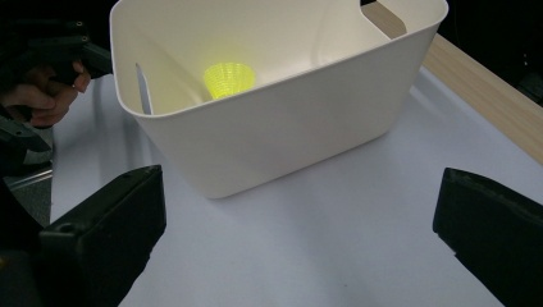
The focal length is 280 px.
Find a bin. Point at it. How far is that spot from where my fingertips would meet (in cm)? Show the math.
Where the fingertips would meet: pixel (293, 169), depth ≈ 11.2 cm
Bin: pixel (275, 134), depth ≈ 23.1 cm
Forward = object depth − fingertip depth = 23.1 − 11.2 = 11.9 cm
Right of the fingertips ≈ -0.5 cm
Down from the fingertips ≈ -2.2 cm
Distance = √(forward² + right² + down²) = √(11.9² + (-0.5)² + (-2.2)²) = 12.1 cm
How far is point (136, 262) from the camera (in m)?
0.073
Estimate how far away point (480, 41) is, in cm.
128.3
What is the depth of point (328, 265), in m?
0.255
